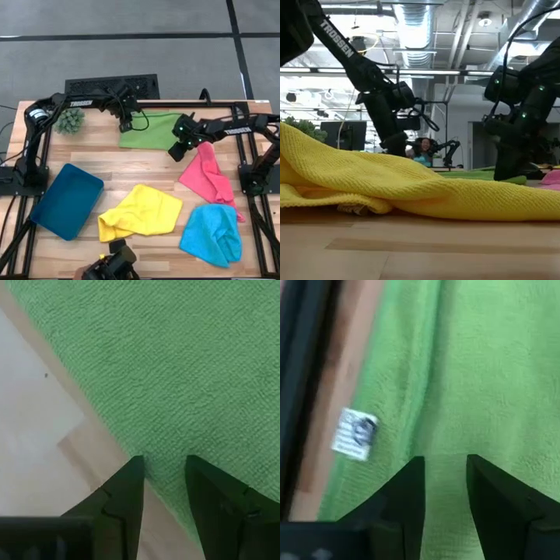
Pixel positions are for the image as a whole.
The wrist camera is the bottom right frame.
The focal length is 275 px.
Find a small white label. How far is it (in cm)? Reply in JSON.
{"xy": [354, 434], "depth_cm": 12.7}
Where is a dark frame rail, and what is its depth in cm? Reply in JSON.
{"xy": [290, 392], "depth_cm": 12.5}
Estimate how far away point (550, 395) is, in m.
0.12
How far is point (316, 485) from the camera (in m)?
0.13
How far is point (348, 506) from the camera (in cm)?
12.2
